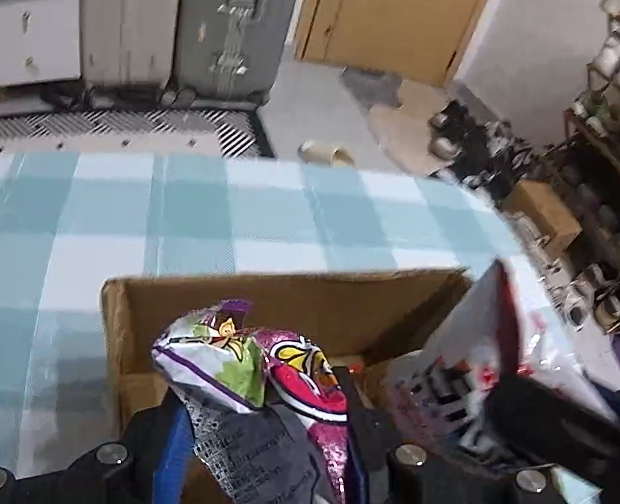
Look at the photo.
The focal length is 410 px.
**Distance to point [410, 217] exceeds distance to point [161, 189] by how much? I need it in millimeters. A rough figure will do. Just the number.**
73

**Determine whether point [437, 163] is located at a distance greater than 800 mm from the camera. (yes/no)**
Yes.

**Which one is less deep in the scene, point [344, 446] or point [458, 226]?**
point [344, 446]

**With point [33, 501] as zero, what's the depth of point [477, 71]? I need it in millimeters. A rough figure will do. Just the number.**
2271

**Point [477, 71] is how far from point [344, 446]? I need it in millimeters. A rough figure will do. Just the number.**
2776

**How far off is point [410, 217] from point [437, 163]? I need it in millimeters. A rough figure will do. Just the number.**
1280

